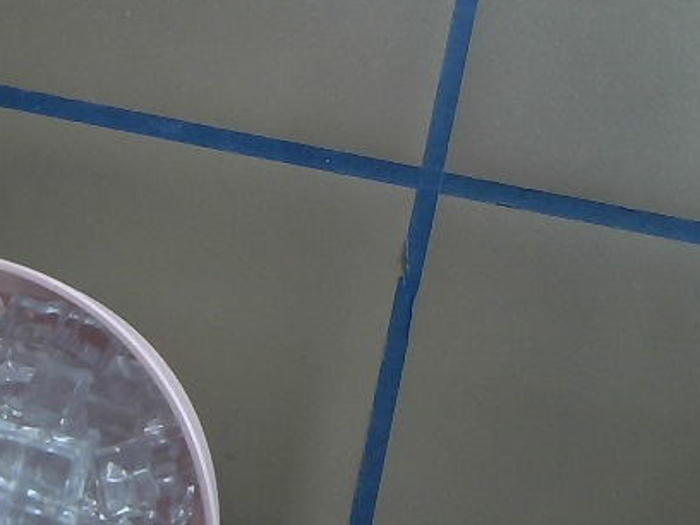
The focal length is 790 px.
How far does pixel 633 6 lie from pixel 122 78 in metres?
0.24

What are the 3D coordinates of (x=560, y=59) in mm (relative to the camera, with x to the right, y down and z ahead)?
(96, -92, 354)

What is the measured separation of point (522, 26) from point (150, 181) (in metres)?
0.18

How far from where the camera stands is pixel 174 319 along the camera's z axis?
36.3cm

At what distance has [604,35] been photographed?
35.3 centimetres

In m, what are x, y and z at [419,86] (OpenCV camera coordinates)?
(0.032, -0.080, 0.358)

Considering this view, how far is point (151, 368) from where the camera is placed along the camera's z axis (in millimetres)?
266

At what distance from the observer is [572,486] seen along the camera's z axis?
355mm

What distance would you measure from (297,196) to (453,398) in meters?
0.12

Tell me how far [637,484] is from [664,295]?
8.4cm

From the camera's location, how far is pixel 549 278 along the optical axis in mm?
355

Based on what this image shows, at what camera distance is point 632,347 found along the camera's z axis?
0.35m

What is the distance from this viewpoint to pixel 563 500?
1.166 feet

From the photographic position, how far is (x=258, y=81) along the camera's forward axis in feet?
1.19

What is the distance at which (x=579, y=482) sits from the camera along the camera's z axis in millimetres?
355

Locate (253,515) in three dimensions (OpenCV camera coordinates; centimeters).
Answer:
(-4.3, 11.2, 36.2)

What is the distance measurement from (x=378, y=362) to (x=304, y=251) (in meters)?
0.06
